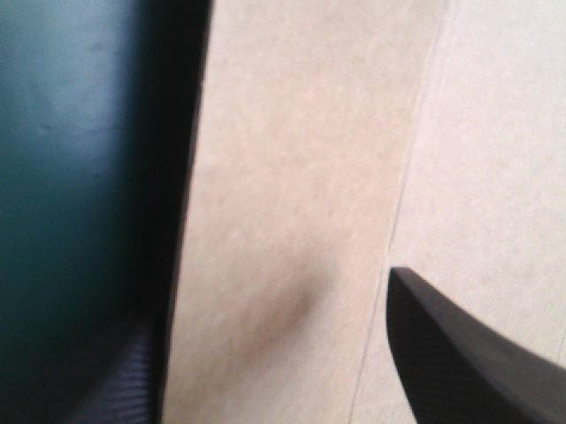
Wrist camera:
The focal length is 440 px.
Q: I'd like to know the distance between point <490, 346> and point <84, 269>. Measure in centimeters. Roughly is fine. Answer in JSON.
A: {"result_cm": 9}
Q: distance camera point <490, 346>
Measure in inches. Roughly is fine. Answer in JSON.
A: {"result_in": 3}
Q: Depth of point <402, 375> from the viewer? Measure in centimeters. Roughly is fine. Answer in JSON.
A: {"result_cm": 11}
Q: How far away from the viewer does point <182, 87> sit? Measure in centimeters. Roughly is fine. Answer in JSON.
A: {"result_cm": 11}
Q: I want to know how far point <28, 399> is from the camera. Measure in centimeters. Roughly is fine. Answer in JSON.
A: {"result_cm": 7}
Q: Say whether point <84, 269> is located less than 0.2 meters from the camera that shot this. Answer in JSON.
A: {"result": true}
